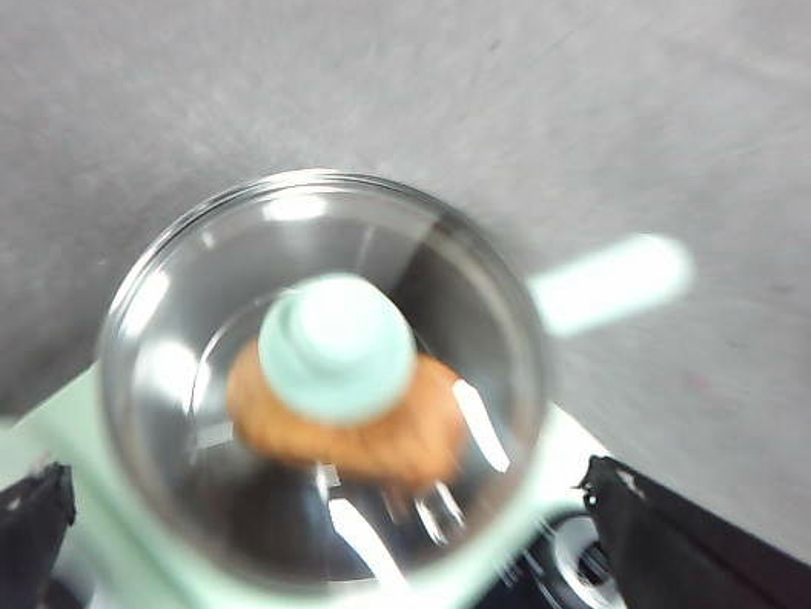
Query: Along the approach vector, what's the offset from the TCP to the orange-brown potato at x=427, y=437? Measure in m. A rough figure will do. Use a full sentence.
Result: The forward offset of the orange-brown potato at x=427, y=437 from the gripper's fingertips along the gripper's axis is 0.10 m.
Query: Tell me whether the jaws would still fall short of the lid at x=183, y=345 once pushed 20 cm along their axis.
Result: no
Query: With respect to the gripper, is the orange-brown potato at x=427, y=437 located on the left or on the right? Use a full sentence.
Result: Relative to the end effector, the orange-brown potato at x=427, y=437 falls on the right.
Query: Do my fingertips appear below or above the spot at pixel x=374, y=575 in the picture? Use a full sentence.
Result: In the picture, the fingertips are above the spot at pixel x=374, y=575.
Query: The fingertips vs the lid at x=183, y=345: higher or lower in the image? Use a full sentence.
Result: The fingertips are lower in the image.
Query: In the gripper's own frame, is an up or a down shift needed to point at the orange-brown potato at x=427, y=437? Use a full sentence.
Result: For pointing at the orange-brown potato at x=427, y=437, the required vertical shift in the end effector's frame is down.
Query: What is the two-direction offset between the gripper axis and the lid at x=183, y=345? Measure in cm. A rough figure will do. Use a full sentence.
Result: The alignment correction needed for the lid at x=183, y=345 in gripper coordinates is 6 cm left and 3 cm down.
